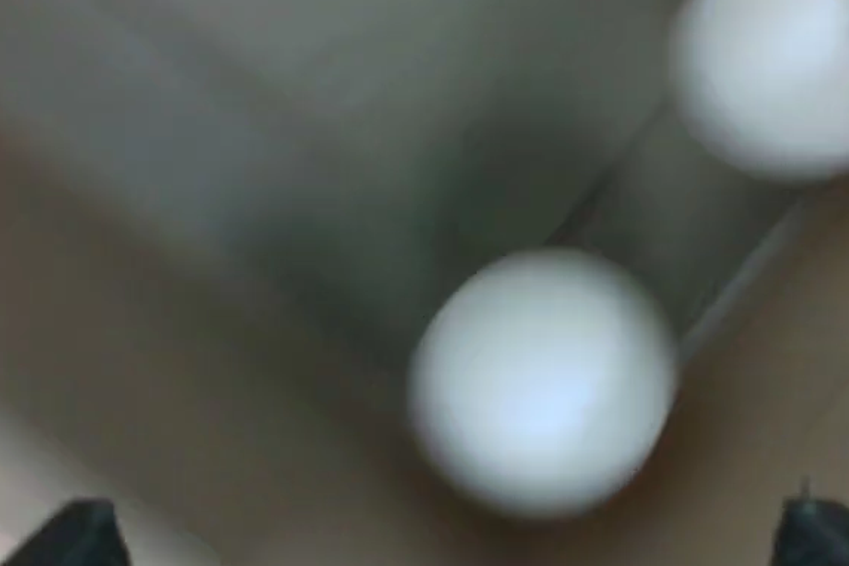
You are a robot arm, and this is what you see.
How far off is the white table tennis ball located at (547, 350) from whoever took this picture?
around 21.7 centimeters
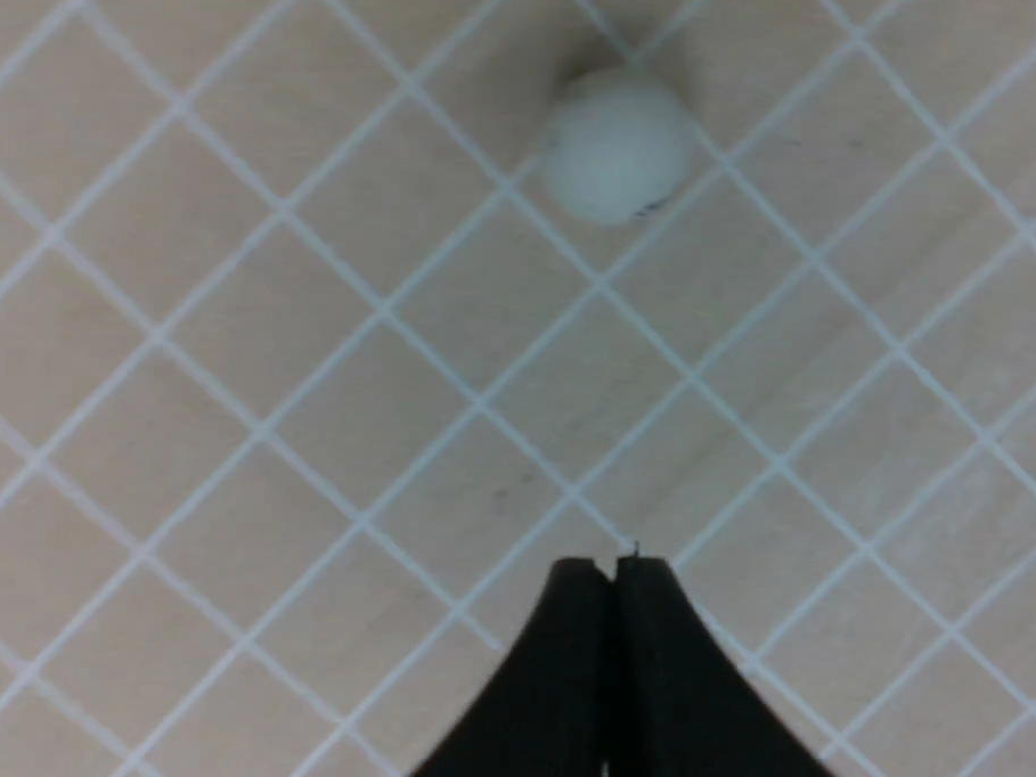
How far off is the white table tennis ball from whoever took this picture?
around 25.0 centimeters
